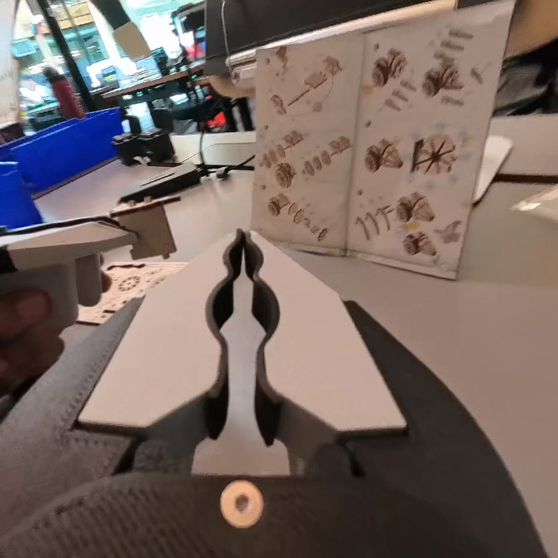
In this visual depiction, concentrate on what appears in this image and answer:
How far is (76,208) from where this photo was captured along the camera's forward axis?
22.62 inches

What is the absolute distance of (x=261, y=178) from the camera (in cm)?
31.0

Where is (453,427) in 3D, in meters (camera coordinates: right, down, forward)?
(0.031, 0.027, 0.069)

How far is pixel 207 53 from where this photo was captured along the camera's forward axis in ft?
1.198

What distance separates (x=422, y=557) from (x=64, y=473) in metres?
0.054

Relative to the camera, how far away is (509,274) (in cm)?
24.8

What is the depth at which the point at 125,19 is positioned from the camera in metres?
2.231

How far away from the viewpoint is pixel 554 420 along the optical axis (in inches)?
6.79

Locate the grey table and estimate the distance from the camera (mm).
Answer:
(458, 364), 203 mm

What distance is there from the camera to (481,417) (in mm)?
179

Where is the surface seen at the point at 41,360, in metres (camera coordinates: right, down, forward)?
(-0.164, 0.055, 0.224)

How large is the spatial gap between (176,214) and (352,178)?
267mm

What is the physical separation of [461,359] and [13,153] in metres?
0.881

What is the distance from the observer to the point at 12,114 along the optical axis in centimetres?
97.6

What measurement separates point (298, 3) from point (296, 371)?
333 millimetres
